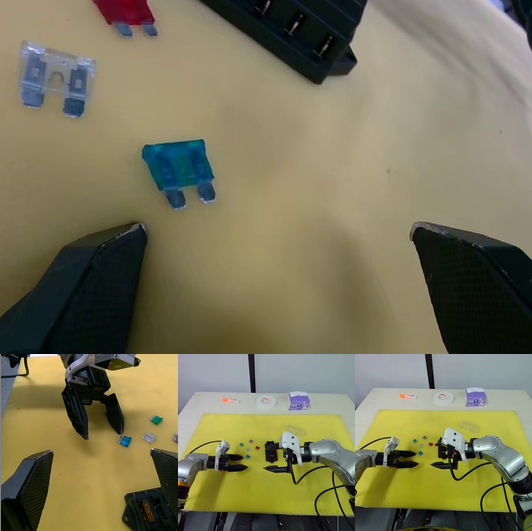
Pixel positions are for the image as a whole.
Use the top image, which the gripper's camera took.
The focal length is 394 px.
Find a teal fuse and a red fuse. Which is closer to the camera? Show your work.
Teal fuse: pixel (180, 165), depth ≈ 10.9 cm
Red fuse: pixel (123, 6), depth ≈ 13.3 cm
Compare the depths: 10.9 < 13.3
Closer: teal fuse
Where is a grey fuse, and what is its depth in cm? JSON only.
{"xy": [57, 73], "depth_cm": 10.7}
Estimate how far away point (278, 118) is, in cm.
14.2
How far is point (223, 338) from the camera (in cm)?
9.4
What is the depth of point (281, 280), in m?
0.109
